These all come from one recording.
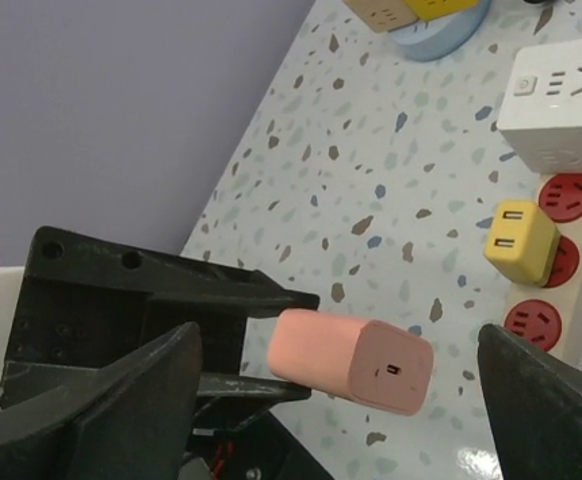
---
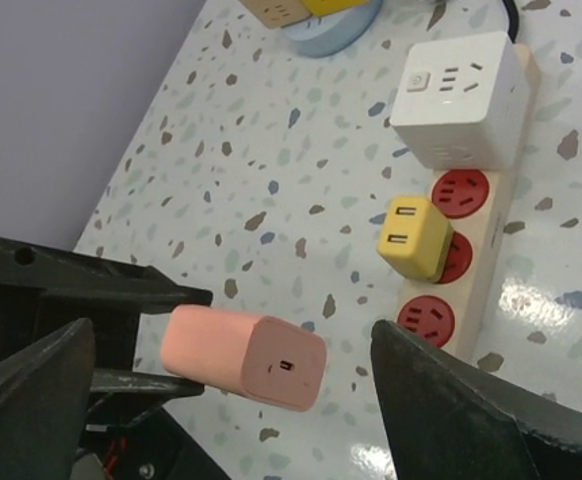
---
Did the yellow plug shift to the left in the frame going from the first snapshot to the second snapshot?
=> yes
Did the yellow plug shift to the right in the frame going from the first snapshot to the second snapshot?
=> no
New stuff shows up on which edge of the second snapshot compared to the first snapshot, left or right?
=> right
